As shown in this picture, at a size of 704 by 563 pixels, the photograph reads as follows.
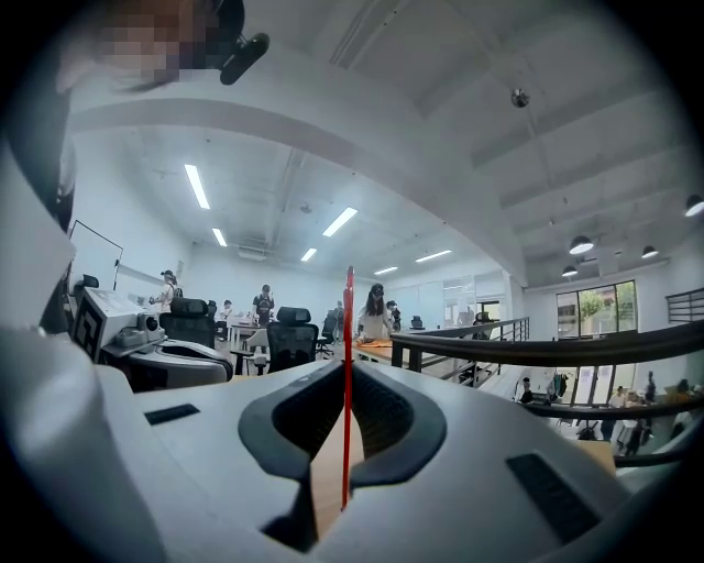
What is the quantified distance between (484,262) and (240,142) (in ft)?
21.73

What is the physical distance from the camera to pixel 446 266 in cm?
521.0

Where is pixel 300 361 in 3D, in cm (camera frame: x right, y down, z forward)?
(-51.6, 83.2, 153.1)

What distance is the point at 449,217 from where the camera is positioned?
164.2 cm

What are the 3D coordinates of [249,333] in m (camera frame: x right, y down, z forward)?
(-2.503, 1.344, 3.558)

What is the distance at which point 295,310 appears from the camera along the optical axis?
174.1 cm

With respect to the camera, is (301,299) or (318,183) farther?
(301,299)

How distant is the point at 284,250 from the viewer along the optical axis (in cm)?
568.3

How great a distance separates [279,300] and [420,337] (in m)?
5.46

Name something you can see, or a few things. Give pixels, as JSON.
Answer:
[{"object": "stick", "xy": [348, 385]}]

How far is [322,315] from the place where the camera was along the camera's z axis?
19.156 feet

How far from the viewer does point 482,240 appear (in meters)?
2.04

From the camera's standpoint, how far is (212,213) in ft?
11.78

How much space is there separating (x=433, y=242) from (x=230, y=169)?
579.7cm

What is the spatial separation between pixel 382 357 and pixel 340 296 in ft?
15.64

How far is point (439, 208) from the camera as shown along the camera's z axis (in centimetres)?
152.4

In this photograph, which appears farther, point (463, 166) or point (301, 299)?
point (301, 299)

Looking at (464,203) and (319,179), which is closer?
(464,203)
